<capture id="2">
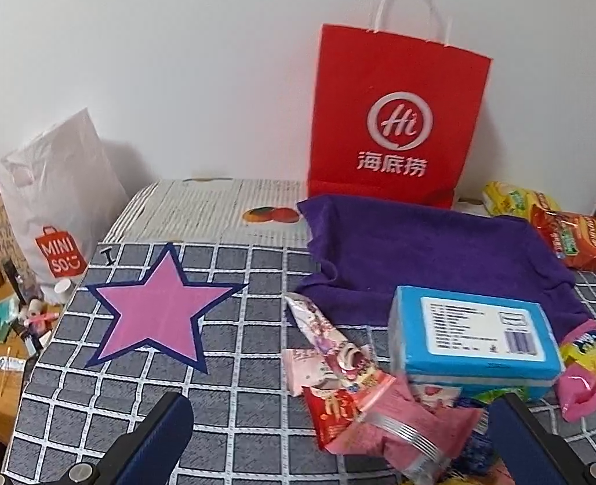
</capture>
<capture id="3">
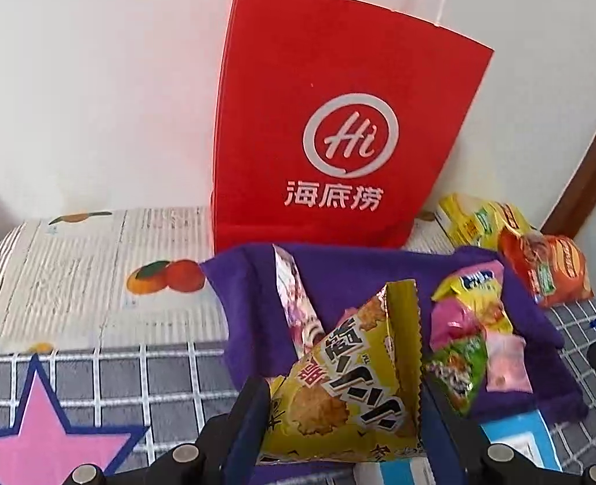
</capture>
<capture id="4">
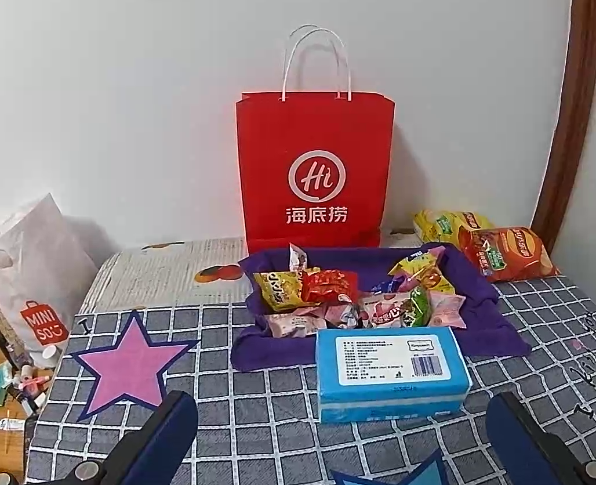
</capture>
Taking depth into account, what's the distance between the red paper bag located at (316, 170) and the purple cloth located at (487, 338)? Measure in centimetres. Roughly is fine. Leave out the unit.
34

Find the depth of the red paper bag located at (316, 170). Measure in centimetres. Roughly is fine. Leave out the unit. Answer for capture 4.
52

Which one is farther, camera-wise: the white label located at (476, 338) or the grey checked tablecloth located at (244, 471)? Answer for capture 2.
white label

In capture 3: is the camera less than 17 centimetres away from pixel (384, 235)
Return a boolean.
False

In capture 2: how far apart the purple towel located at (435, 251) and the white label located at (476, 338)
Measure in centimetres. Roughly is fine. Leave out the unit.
21

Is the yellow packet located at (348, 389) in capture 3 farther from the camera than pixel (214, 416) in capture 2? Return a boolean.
False

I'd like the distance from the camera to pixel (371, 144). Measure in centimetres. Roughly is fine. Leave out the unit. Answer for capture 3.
31

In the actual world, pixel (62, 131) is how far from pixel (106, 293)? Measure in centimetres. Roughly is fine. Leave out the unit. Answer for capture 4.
32

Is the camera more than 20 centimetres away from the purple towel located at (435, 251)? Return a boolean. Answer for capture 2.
True

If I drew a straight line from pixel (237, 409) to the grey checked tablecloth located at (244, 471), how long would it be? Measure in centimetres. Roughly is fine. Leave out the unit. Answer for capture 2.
6

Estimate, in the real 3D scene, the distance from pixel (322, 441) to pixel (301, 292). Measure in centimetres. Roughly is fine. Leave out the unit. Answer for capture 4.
18

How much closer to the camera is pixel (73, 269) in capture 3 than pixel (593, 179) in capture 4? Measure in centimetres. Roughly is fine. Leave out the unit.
26

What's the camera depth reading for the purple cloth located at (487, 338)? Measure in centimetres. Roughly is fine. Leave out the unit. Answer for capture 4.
40

